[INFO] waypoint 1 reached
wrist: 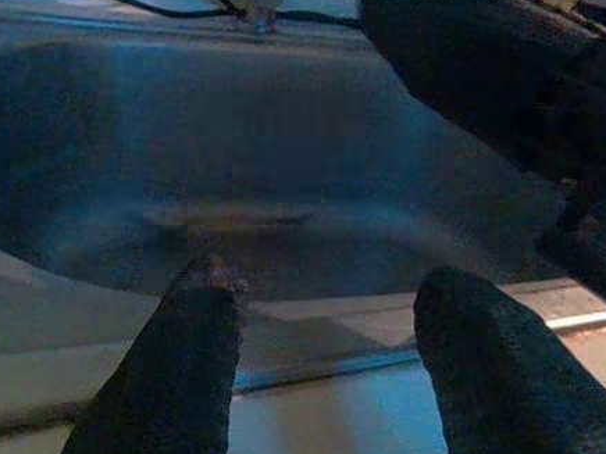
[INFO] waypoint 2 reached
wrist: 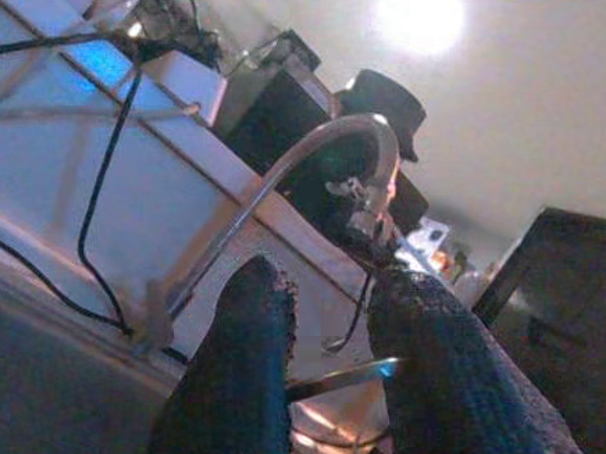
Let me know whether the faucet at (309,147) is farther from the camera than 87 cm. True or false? False.
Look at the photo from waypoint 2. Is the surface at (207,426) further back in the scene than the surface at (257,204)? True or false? False.
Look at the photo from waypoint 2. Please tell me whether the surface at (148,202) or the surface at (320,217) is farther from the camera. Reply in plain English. the surface at (320,217)
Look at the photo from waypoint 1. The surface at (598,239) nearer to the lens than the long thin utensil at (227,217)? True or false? True.
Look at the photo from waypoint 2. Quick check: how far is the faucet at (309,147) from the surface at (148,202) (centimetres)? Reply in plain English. ~17.9 cm
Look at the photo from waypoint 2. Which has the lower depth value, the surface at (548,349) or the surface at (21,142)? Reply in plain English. The surface at (21,142) is in front.
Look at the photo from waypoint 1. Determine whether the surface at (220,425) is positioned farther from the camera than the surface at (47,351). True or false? False.
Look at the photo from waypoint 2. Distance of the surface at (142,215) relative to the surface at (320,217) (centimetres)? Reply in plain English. Estimated: 23.8 cm.
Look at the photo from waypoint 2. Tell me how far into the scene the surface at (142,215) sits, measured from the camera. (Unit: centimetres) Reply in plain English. The camera is 58.3 cm from the surface at (142,215).
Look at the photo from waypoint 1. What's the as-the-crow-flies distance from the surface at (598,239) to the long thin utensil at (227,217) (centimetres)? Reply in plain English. About 41.7 cm.
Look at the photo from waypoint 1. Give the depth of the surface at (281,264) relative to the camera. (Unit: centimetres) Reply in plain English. Its depth is about 49.2 cm.
